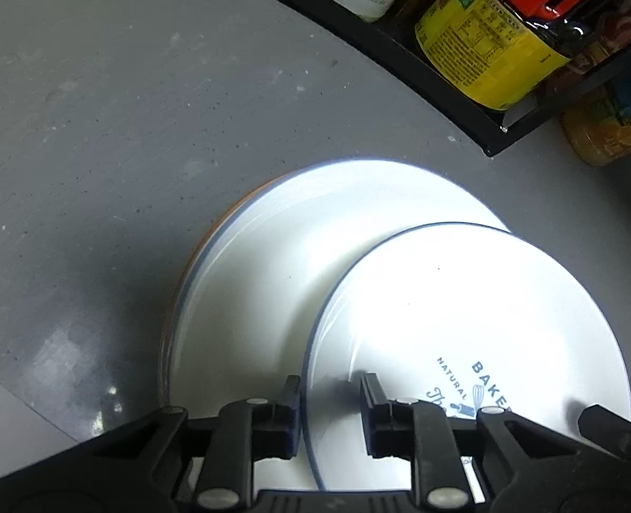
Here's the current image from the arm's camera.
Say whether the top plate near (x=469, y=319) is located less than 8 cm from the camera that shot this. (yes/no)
No.
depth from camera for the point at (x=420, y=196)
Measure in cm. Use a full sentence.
The point at (x=420, y=196) has a depth from the camera of 17.0 cm.
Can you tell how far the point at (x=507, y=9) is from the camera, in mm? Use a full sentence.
The camera sees the point at (x=507, y=9) at a depth of 181 mm.
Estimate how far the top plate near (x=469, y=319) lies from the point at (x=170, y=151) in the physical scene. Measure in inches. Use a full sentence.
The Euclidean distance from the point at (x=170, y=151) to the top plate near (x=469, y=319) measures 6.6 in.
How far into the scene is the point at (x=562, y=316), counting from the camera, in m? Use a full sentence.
The depth of the point at (x=562, y=316) is 0.167 m.
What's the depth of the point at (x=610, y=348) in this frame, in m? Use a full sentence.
The distance between the lens and the point at (x=610, y=348) is 0.152 m.
